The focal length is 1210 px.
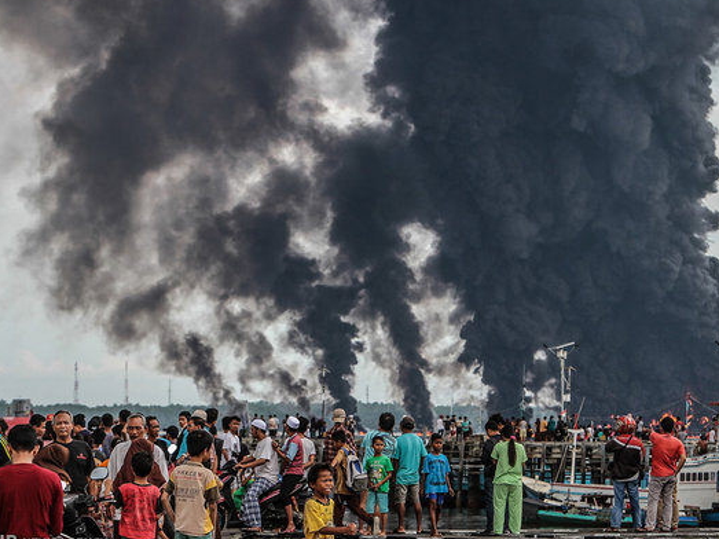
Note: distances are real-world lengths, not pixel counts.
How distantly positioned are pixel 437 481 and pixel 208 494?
35.9 feet

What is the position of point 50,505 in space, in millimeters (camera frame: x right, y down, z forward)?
(-2713, 2069, 10615)

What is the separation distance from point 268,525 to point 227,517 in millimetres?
1266

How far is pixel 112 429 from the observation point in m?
22.8

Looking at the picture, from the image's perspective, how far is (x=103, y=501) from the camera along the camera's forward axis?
15.3m

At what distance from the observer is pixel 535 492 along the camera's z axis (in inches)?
1966

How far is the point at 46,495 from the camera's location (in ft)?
34.7

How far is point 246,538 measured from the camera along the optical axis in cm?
2062

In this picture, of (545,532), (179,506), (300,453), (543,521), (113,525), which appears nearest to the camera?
(179,506)

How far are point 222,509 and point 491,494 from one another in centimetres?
551

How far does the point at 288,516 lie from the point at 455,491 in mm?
43040

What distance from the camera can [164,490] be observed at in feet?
45.7

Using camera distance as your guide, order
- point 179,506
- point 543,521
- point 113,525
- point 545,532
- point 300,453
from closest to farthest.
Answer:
1. point 179,506
2. point 113,525
3. point 300,453
4. point 545,532
5. point 543,521

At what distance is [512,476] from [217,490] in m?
9.48

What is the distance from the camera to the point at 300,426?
71.6ft

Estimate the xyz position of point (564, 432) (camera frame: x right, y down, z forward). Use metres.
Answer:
(10.95, 8.71, 64.23)

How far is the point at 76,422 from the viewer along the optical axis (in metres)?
24.3

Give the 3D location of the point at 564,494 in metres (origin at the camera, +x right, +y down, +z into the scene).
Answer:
(8.31, 9.13, 48.77)

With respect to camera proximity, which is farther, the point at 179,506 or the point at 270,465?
the point at 270,465

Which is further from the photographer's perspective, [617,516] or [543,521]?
[543,521]

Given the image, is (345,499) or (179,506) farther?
(345,499)

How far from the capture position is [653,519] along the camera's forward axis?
24195 millimetres

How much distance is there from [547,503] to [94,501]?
36709 millimetres
